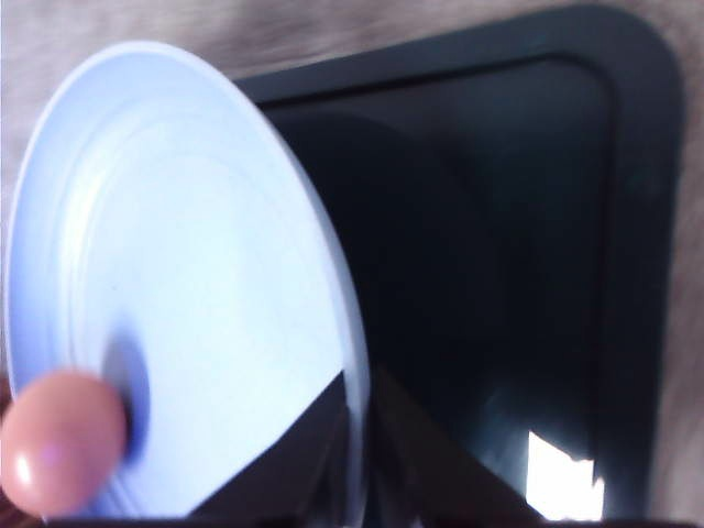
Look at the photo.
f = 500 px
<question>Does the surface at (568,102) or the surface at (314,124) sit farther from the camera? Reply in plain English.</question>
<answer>For the surface at (568,102) versus the surface at (314,124), the deeper object is the surface at (314,124).</answer>
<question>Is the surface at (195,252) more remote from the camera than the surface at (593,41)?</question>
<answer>yes</answer>
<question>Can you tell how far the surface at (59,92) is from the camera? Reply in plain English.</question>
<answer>Measured from the camera, the surface at (59,92) is 16.8 cm away.</answer>
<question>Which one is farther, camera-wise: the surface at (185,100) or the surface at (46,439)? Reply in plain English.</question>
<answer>Of the two, the surface at (185,100) and the surface at (46,439), the farther is the surface at (46,439).</answer>
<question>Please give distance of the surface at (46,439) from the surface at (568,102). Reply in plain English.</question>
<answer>The segment joining the surface at (46,439) and the surface at (568,102) has a length of 19.3 cm.</answer>
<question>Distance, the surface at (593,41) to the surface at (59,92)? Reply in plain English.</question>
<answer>From the surface at (593,41) to the surface at (59,92) it is 16.4 cm.</answer>
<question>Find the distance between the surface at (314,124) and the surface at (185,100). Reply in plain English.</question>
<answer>The direct distance between the surface at (314,124) and the surface at (185,100) works out to 3.9 cm.</answer>
